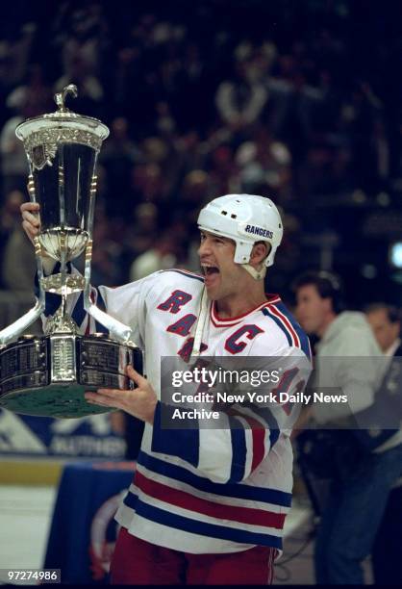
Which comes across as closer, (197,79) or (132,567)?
(132,567)

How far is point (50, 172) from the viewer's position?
18.9 feet

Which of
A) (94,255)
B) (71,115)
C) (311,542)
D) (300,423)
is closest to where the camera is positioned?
(71,115)

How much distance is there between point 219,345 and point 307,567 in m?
4.39

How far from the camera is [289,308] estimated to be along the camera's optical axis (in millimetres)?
10795

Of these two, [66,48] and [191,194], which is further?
[191,194]

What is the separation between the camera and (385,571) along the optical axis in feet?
30.6

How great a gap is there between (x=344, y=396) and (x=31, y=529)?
426cm

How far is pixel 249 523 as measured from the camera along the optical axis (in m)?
5.99

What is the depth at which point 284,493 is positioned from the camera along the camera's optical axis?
20.0 feet

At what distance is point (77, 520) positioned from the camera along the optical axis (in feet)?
31.3

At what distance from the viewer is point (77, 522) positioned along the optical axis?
9.55 m

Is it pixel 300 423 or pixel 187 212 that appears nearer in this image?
pixel 300 423

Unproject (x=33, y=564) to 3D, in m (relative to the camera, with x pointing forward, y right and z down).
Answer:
(10.48, -0.82, 1.32)

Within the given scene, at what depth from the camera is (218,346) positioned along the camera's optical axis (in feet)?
19.7

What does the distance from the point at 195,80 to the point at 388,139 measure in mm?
1261

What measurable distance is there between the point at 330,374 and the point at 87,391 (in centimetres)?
327

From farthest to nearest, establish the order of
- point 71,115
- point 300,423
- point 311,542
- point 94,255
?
point 94,255 → point 311,542 → point 300,423 → point 71,115

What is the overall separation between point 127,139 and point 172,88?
142cm

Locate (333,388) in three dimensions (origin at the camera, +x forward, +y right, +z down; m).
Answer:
(8.69, 0.54, 0.38)

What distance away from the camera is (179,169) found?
15.2 m

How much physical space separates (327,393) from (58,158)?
315 centimetres

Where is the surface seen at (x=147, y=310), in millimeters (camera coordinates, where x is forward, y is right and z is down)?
(6259, -156, 46)
